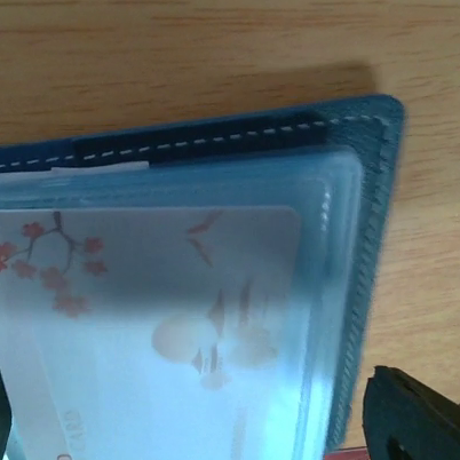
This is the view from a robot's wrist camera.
The card holder @ x=359, y=129: lateral and vertical shift needed to align the TCP (cm)?
3.2 centimeters to the right / 5.3 centimeters up.

How far left or right should I steer the arm to line up with the wallet (cm)?
0.4 centimeters to the left.

What advance is still needed to bring the fingertips level with the card holder @ x=359, y=129 (cm)?
Approx. 1.3 centimeters.

in my own camera frame should I move up or down so I'm pointing straight at the wallet
Up.

